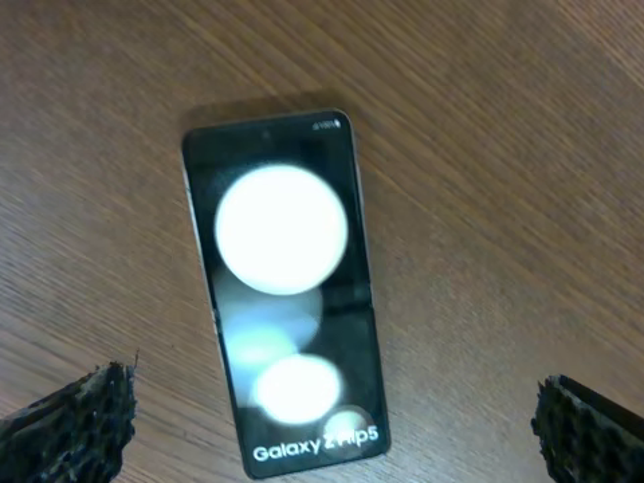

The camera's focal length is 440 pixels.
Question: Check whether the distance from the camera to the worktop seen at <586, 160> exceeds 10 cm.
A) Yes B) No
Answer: A

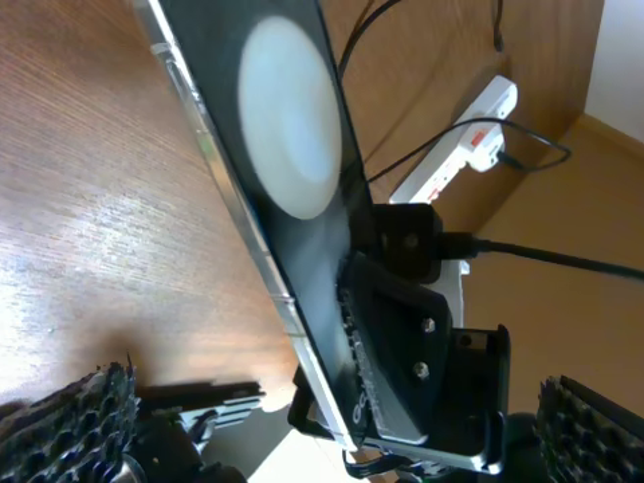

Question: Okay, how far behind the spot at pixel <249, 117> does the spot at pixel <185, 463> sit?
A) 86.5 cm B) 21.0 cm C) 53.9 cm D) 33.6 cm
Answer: D

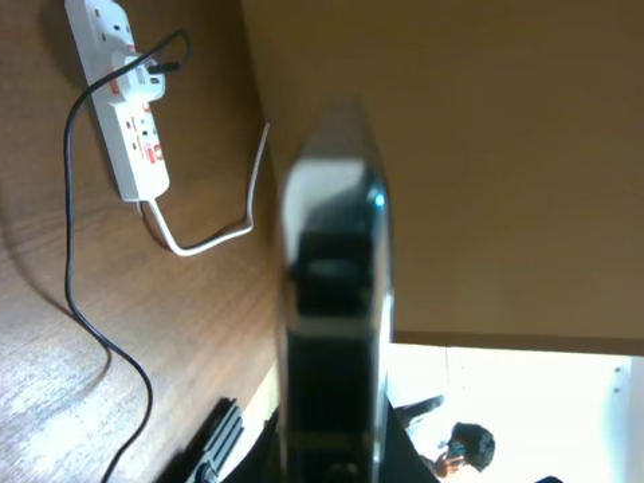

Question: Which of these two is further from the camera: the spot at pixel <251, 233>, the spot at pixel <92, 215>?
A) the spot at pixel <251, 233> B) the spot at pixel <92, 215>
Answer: A

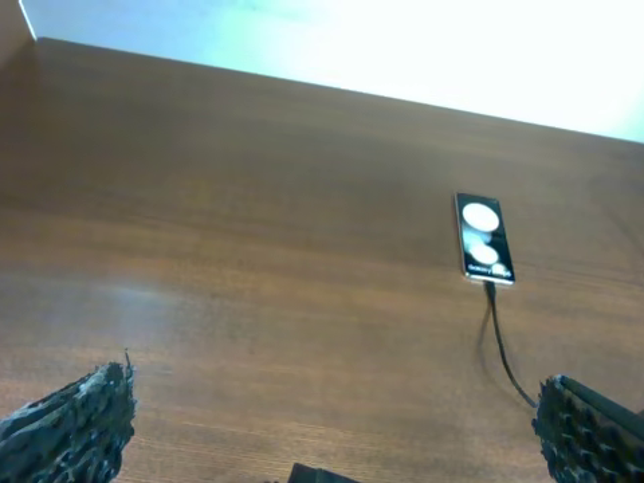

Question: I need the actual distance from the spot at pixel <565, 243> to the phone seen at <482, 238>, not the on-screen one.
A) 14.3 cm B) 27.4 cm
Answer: A

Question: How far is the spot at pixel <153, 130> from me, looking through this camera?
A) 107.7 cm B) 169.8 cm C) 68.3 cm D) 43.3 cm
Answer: C

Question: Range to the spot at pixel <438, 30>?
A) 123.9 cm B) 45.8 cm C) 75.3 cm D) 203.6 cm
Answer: C

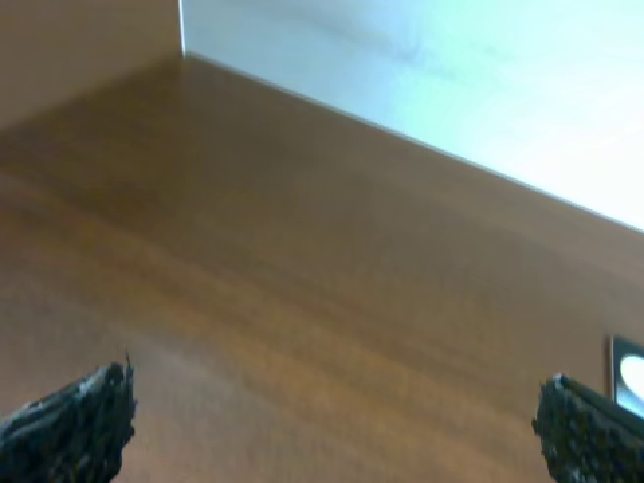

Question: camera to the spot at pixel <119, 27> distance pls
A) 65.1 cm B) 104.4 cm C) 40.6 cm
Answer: A

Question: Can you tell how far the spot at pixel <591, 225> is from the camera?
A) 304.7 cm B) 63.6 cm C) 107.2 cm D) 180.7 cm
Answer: B

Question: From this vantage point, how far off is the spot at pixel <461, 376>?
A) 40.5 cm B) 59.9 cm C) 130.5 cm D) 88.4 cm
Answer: A

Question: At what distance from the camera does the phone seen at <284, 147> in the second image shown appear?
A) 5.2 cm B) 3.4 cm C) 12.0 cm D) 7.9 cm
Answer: C

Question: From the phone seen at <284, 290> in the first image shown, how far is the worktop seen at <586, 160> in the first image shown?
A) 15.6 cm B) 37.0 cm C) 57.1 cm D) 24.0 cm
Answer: A

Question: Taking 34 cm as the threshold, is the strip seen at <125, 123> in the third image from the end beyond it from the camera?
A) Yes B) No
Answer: A

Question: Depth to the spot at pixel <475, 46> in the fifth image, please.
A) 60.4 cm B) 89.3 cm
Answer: A

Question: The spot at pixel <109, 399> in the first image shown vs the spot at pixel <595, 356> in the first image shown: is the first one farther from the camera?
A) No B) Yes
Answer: A

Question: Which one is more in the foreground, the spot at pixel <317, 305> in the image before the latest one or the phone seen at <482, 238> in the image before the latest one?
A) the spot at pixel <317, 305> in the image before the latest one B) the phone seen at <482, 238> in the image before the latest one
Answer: A

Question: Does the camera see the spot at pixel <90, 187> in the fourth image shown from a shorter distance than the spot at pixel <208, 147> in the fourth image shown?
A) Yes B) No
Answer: A

